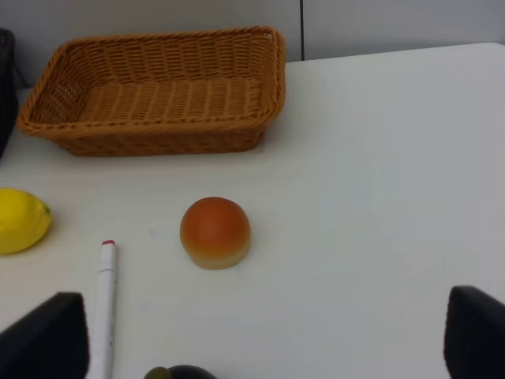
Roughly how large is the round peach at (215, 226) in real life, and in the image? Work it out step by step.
Physical size ≈ 6.4 cm
Endpoints: (215, 197), (215, 268)
Size in pixels = 268 - 197 = 71 px
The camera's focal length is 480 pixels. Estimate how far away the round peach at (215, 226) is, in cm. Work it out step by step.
Distance from the camera = focal length × physical size / size in pixels = 480 × 6.4 / 71 = 43.3 cm
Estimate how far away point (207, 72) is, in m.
0.645
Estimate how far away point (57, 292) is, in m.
0.439
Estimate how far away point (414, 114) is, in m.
0.565
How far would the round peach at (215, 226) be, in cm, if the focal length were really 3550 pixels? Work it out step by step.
Distance from the camera = focal length × physical size / size in pixels = 3550 × 6.4 / 71 = 320.0 cm
